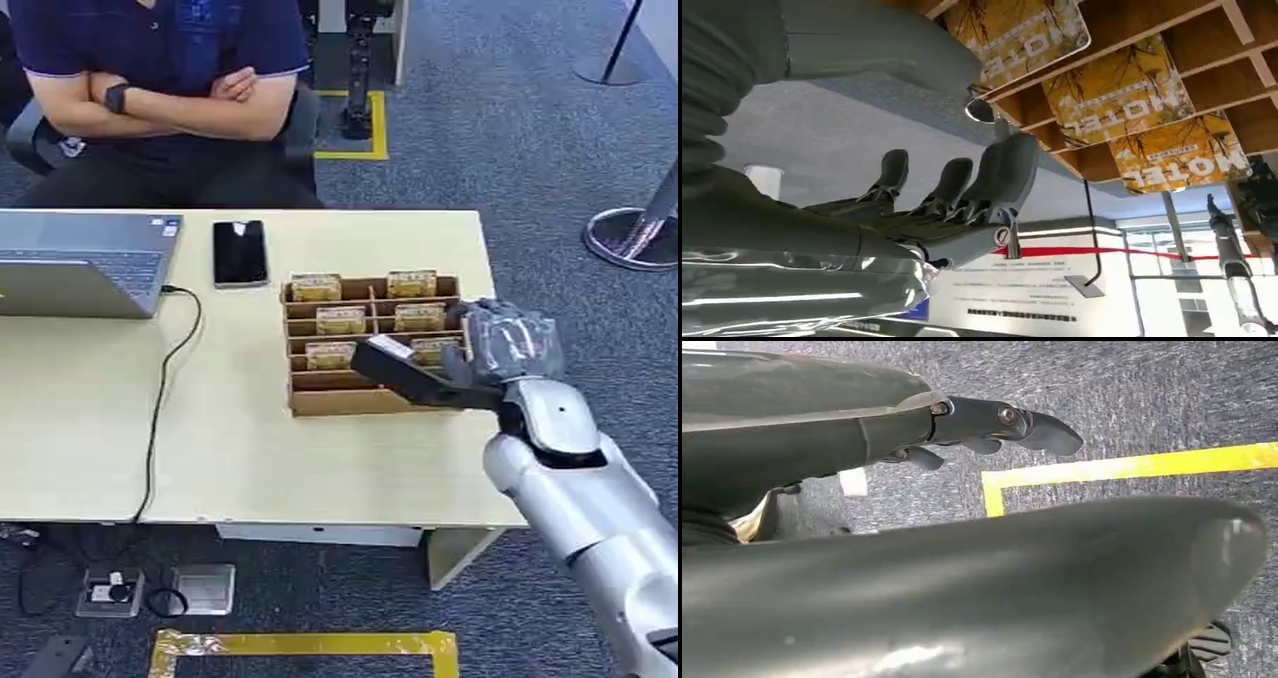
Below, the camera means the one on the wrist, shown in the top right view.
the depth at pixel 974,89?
about 14.7 centimetres
